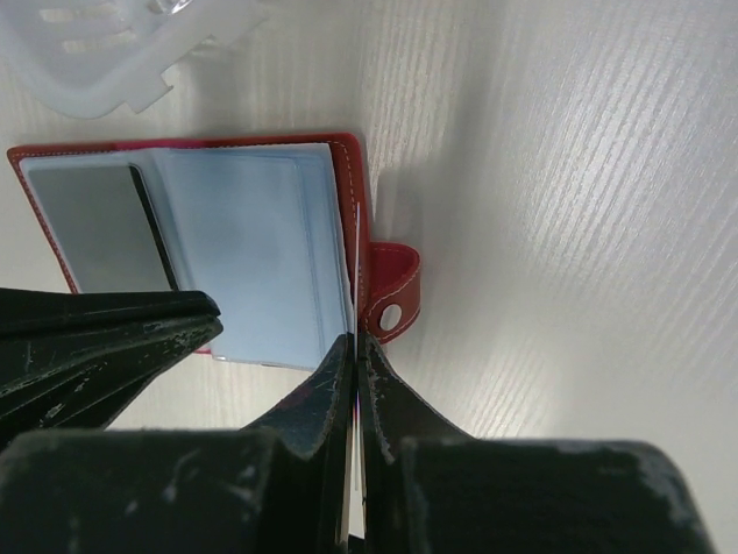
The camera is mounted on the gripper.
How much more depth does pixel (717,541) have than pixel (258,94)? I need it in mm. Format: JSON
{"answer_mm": 44}

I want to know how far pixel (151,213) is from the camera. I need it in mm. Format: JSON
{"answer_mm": 186}

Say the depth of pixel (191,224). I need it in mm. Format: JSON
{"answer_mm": 184}

